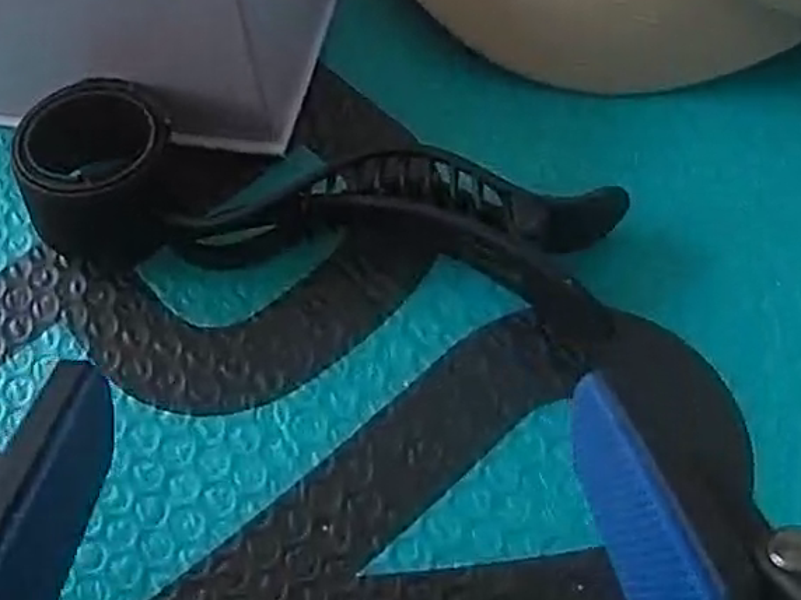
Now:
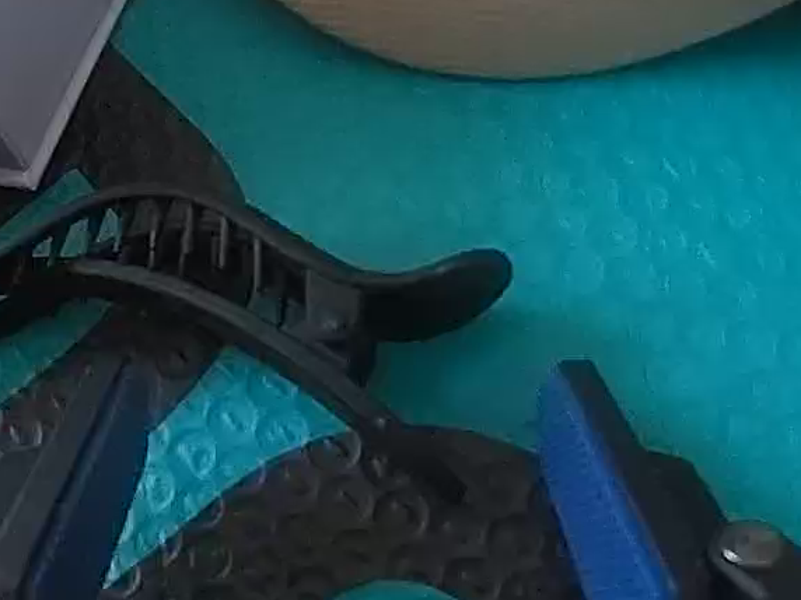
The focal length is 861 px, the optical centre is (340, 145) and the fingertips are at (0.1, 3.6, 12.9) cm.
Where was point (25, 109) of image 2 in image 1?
[281, 96]
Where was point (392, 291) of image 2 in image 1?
[566, 208]
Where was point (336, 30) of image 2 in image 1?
[491, 56]
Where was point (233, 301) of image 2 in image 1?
[465, 216]
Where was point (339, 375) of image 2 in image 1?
[535, 259]
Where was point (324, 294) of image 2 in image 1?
[524, 209]
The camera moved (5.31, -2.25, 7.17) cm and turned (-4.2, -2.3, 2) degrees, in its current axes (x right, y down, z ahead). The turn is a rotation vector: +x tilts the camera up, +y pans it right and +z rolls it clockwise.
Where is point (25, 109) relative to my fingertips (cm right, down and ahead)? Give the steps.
In image 1: (281, 96)
Lens distortion: small
With the camera's turn undone = (281, 96) rotated by (4.2, 2.3, -2) degrees = (313, 34)
Shift in x = 313 − 25 = 288 px
Pixels from centre = 313 − 340 = -27 px
Depth = (focal length × move right − pixels from centre × move ahead) / shift = (861 × 5.31 − (-27) × 7.17) / 288 = (4571.91 − (-193.59)) / 288 = 4765.5 / 288 = 16.5 cm
Right of the camera ≈ -6.3 cm
Down from the camera ≈ -0.7 cm
Offset = (right, down, depth) − fingertips = (-6.3, -0.7, 16.5) − (0.1, 3.6, 12.9) = (-6.4, -4.3, 3.6) cm
If I closed now, would that point be between the fingertips? no
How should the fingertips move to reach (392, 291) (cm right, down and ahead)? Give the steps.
In image 1: (566, 208)
Lens distortion: small
With the camera's turn undone = (566, 208) rotated by (4.2, 2.3, -2) degrees = (604, 137)
Shift in x = 604 − 392 = 212 px
Pixels from centre = 604 − 340 = 264 px
Depth = (focal length × move right − pixels from centre × move ahead) / shift = (861 × 5.31 − 264 × 7.17) / 212 = (4571.91 − 1892.88) / 212 = 2679.03 / 212 = 12.6 cm
Right of the camera = (x − centre x) × depth / focal length = (392 − 340) × 12.6 / 861 = 0.8 cm
Down from the camera = (y − centre y) × depth / focal length = (291 − 145) × 12.6 / 861 = 2.1 cm
Offset = (right, down, depth) − fingertips = (0.8, 2.1, 12.6) − (0.1, 3.6, 12.9) = (0.7, -1.5, -0.3) cm
If I closed now, would that point be between the fingertips? maybe
